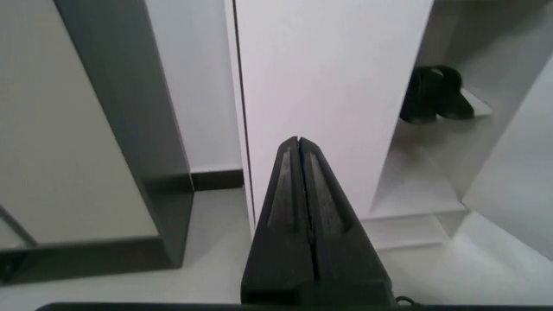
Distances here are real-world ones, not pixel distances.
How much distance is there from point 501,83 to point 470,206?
25.6cm

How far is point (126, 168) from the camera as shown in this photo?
452 mm

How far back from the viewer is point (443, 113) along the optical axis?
511mm

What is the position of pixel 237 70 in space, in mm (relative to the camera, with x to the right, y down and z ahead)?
(-47, -113, 366)

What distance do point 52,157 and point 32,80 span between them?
12.6 cm

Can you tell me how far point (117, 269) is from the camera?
2.116 ft

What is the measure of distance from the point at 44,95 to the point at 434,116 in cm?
59.1

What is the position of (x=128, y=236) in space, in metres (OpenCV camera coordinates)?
(-0.286, 0.152, 0.560)

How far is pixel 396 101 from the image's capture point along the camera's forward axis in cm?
42.3

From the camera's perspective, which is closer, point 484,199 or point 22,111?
point 22,111

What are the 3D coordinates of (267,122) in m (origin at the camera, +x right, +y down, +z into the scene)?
(-0.010, -0.054, 0.420)

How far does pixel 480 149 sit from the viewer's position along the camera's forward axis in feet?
1.85

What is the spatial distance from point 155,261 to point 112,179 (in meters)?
0.25

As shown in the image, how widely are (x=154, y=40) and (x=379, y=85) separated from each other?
1.468 ft

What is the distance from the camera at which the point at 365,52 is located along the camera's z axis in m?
0.37

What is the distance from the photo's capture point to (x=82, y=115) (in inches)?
15.25

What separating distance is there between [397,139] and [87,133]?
691 mm

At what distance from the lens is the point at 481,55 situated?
0.55 metres

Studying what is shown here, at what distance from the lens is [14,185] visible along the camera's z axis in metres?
0.46

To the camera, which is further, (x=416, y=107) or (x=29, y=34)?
(x=416, y=107)

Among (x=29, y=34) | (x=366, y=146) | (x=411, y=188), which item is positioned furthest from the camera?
(x=411, y=188)

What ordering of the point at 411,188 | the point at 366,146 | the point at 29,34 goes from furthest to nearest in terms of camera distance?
the point at 411,188
the point at 366,146
the point at 29,34

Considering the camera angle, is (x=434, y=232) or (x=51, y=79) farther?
(x=434, y=232)
